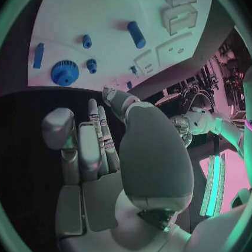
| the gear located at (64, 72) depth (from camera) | 4.3 in |
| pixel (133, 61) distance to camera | 7.5 in |
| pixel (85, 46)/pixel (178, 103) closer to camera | Pixel (85, 46) |
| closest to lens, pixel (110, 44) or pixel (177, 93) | Pixel (110, 44) |
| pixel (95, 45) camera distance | 4.0 in |
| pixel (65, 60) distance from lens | 3.9 in |
